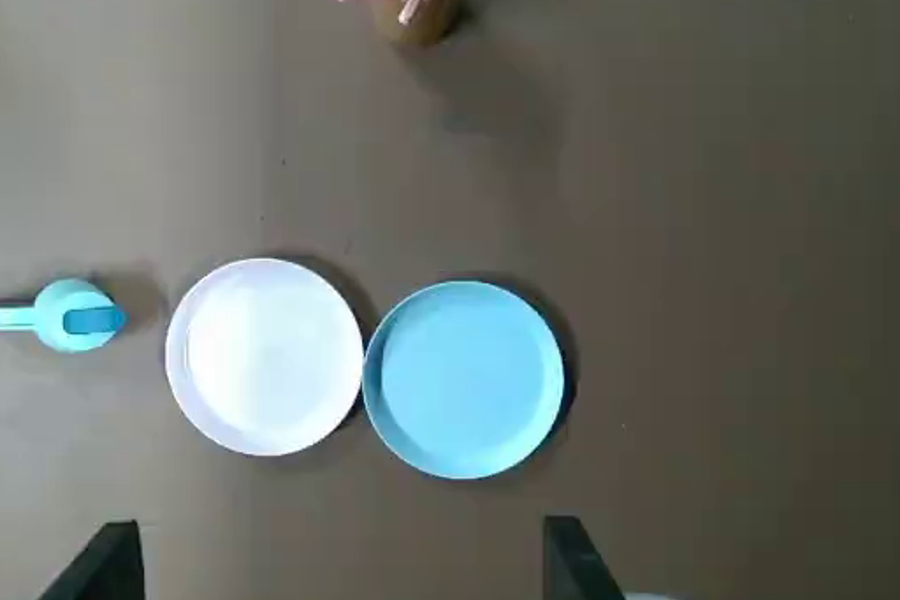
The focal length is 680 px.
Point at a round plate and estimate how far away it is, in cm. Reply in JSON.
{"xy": [264, 349], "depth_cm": 64.1}
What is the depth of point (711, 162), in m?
0.62
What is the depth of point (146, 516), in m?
0.66
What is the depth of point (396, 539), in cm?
65.4
